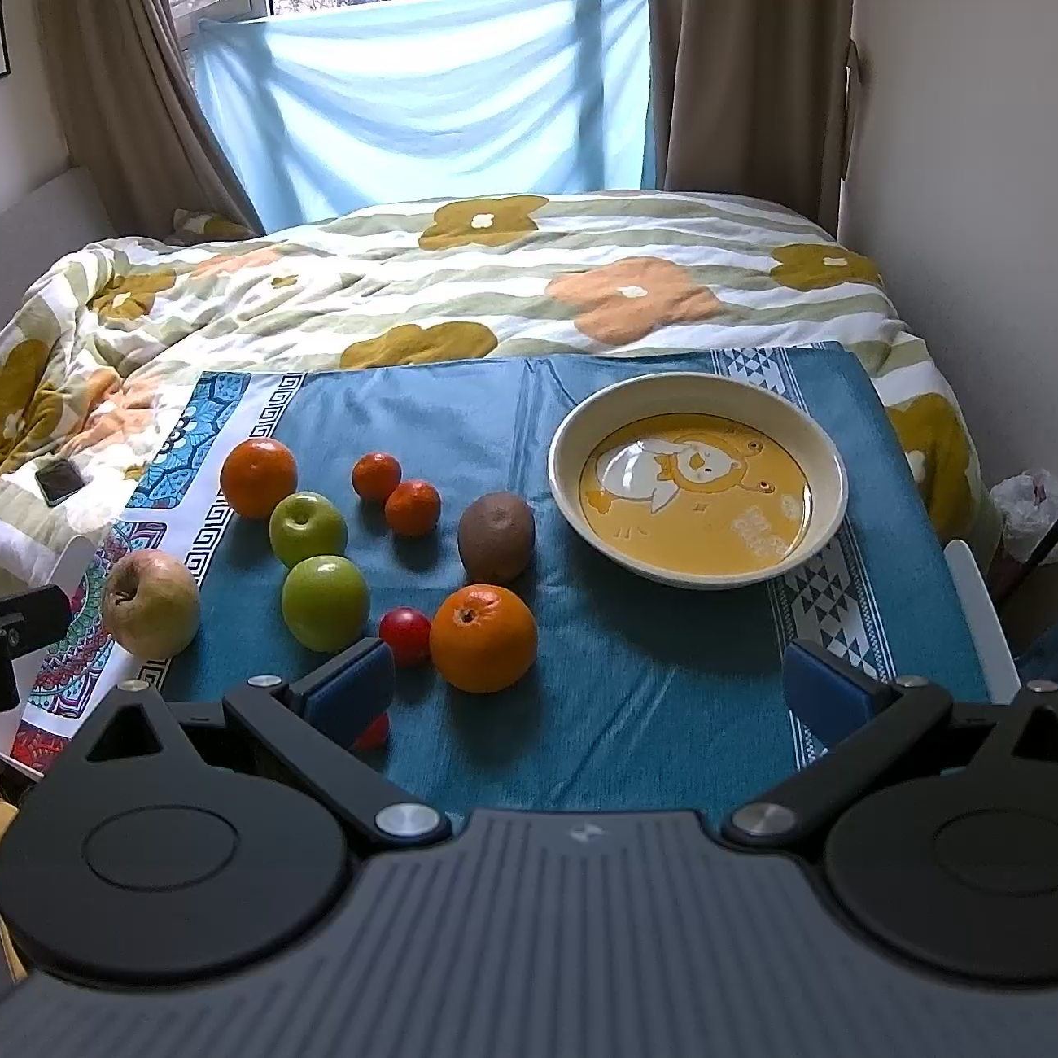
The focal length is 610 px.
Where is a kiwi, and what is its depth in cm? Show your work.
Location: (496, 538)
Edges: (457, 538), (534, 538)
Apparent span = 534 - 457 = 77 px
Physical span ≈ 4.8 cm
Depth = focal length × physical span / apparent span = 610 × 4.8 / 77 = 38.0 cm
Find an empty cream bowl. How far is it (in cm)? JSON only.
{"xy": [698, 481], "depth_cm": 42.8}
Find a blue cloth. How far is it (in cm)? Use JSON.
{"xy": [657, 701], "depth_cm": 31.9}
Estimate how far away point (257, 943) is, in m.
0.035
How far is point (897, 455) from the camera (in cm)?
43.6
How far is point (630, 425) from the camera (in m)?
0.468
